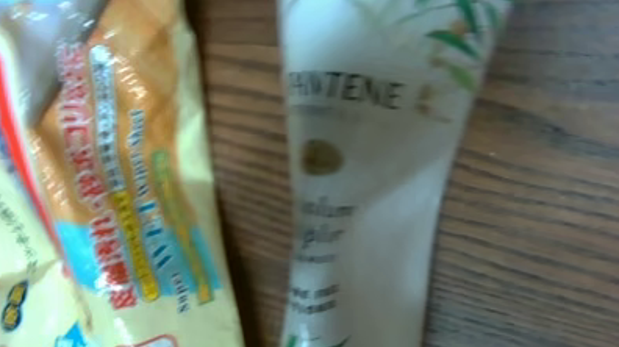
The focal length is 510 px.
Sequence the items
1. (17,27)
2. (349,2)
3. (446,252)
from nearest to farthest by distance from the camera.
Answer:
(349,2)
(17,27)
(446,252)

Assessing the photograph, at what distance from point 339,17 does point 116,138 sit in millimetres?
80

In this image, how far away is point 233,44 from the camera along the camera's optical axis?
17.3 centimetres

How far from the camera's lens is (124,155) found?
0.521 ft

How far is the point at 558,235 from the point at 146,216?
0.415 feet

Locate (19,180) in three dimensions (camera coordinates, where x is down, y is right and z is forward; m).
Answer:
(0.002, -0.086, 0.149)

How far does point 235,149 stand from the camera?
0.179 metres

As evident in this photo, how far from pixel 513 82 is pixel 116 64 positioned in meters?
0.114

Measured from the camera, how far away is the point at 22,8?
139 mm

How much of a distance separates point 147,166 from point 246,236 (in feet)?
0.140

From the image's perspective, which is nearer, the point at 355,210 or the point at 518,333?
the point at 355,210

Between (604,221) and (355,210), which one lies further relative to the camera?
(604,221)

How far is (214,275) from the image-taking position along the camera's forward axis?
0.556 feet

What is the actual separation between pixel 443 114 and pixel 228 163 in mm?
84

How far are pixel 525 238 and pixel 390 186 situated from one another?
56mm

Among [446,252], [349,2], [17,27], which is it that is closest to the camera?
[349,2]

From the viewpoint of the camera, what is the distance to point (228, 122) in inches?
7.02

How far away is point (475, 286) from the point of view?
0.159 meters

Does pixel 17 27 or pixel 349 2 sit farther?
pixel 17 27

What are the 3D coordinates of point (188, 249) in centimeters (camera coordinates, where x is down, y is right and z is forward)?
(2.5, -4.0, 16.7)

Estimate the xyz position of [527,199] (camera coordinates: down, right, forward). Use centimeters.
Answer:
(0.8, 6.5, 15.0)

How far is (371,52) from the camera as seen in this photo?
0.372 ft

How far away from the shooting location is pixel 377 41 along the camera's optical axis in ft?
0.371
